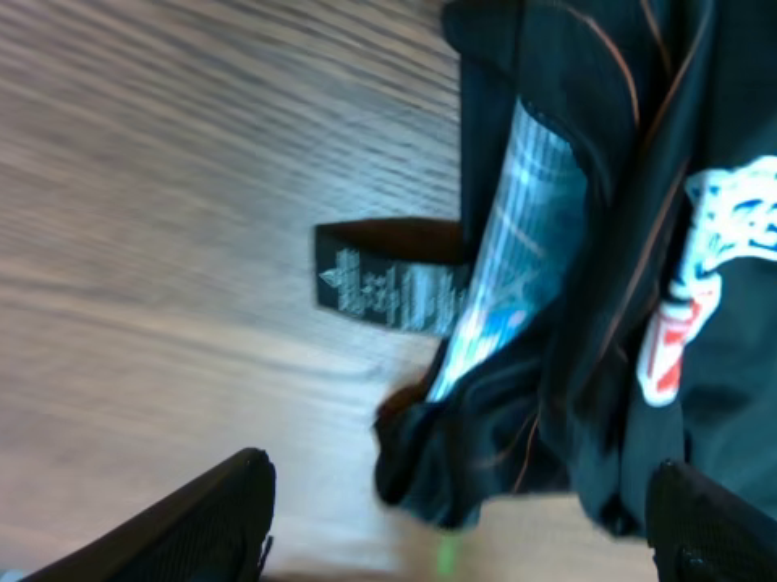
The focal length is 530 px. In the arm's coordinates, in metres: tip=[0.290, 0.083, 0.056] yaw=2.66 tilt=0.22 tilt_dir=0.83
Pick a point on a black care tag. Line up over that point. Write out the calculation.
Black care tag: at (403, 293)
Spot straight below the gripper: (474, 279)
Error right in the image ≈ -0.020 m
Error up in the image ≈ -0.007 m
Image right, in the arm's axes = (cos(yaw), sin(yaw)) = (cos(2.66), sin(2.66)) = (-0.886, 0.463)
Image up, in the arm's axes = (-sin(yaw), cos(yaw)) = (-0.463, -0.886)
Move = error right · image right + error up · image up = -0.020 · (-0.886, 0.463) + (-0.007) · (-0.463, -0.886) = (0.021, -0.003) m
Target = tip + move = (0.290, 0.083) + (0.021, -0.003) = (0.311, 0.080) m
Distance to move = √(0.021² + (-0.003)²) = 0.021 m
Already lined up (within 0.02 m)? 0.021 ≥ 0.02, so no
